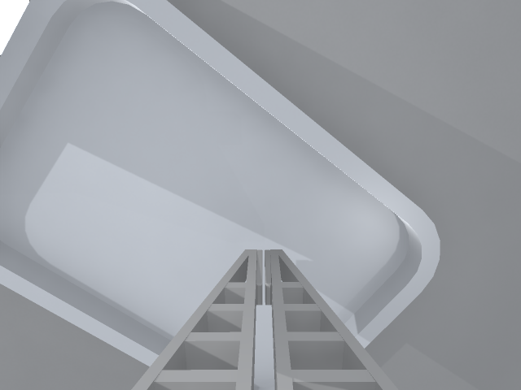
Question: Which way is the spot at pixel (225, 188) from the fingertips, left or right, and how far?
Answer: The off-center distance of the spot at pixel (225, 188) from the gripper centerline is 0.015 metres to the left.

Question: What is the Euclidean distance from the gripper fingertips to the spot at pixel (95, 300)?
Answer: The straight-line distance between the gripper tips and the spot at pixel (95, 300) is 0.072 metres.

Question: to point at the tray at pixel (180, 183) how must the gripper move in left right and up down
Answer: Lining the jaws up with the tray requires a translation of 0.031 metres to the left and 0.025 metres up.

